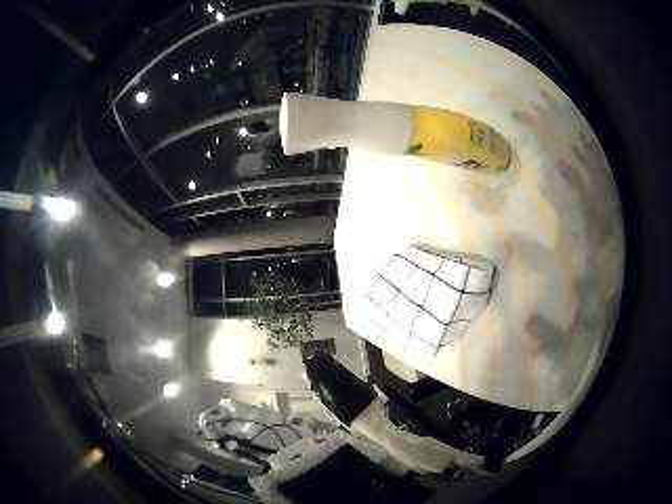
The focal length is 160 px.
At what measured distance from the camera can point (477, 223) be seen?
0.580 ft

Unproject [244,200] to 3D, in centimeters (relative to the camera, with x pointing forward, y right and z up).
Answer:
(241.6, -148.7, 77.9)

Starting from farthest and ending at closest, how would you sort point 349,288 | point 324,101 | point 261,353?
point 261,353
point 349,288
point 324,101

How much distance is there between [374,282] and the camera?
0.323 meters

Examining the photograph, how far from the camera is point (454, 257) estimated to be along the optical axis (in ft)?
0.736

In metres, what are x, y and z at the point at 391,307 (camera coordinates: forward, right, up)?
(0.276, 0.108, -0.113)

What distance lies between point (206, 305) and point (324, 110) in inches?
177.41

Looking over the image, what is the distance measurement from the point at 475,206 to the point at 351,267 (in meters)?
0.817

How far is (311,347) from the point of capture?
291.4cm

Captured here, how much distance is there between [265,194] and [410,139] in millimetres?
3051

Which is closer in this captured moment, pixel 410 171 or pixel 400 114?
pixel 400 114

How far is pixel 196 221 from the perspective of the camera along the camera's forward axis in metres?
2.721

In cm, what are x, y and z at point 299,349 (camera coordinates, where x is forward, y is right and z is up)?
(285.8, -69.1, -208.3)

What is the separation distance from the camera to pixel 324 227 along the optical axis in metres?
3.062

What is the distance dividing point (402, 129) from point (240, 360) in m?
3.991

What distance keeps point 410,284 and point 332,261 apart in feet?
11.917

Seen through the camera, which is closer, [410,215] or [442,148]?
[442,148]

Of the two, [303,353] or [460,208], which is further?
[303,353]

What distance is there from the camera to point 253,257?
356.3 cm

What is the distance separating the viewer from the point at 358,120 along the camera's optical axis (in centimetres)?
9.3

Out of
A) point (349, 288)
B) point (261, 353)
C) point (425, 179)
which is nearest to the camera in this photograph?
point (425, 179)

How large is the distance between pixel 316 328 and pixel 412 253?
333.9 cm

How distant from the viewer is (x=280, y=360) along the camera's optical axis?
2.702 meters
